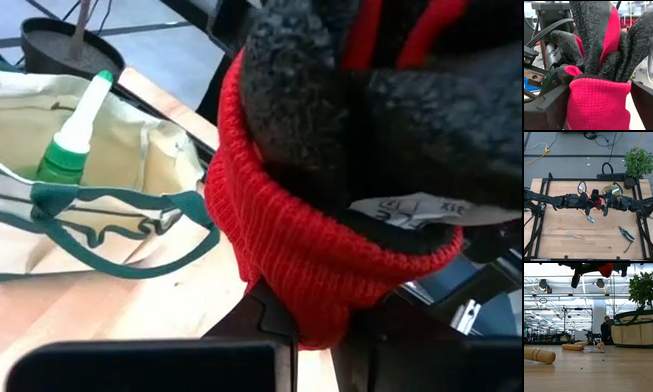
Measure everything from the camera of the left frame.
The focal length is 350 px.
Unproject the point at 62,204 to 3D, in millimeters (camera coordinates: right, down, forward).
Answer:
(-136, 6, 245)

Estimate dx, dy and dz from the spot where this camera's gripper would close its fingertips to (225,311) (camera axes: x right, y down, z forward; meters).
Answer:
(-0.054, 0.115, 0.301)

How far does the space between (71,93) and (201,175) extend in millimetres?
143

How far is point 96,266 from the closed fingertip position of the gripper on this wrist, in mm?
209

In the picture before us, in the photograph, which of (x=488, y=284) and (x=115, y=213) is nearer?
(x=115, y=213)

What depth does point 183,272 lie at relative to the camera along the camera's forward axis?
1.375 ft

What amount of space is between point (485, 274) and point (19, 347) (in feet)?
1.913

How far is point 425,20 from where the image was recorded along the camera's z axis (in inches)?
2.40

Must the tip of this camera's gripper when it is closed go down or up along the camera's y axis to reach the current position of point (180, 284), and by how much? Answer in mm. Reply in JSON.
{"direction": "down", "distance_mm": 81}

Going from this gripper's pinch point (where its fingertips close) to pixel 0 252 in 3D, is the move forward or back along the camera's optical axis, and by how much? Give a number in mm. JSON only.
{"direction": "forward", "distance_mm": 168}

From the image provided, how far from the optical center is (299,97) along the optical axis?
6.6 cm

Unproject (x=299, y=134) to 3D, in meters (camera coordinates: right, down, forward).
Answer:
(0.008, -0.012, 0.068)

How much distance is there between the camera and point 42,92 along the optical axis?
31.1 cm

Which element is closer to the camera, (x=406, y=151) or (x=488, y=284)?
(x=406, y=151)

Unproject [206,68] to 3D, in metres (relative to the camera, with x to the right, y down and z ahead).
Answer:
(-0.485, -1.124, 3.148)

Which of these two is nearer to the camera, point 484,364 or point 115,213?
point 484,364

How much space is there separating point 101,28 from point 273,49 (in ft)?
10.219

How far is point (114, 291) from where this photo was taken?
14.06 inches

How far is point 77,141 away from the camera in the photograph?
0.295 m

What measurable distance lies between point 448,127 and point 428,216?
2.0 centimetres

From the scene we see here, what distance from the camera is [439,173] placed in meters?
0.061

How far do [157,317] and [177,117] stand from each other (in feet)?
1.305

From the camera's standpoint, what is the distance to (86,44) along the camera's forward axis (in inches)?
19.33

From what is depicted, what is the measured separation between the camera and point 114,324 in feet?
1.096

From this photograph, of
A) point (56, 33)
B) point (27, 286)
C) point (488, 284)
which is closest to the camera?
point (27, 286)

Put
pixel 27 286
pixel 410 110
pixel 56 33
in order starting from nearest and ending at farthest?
pixel 410 110 → pixel 27 286 → pixel 56 33

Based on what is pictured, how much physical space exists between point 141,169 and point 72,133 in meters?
0.097
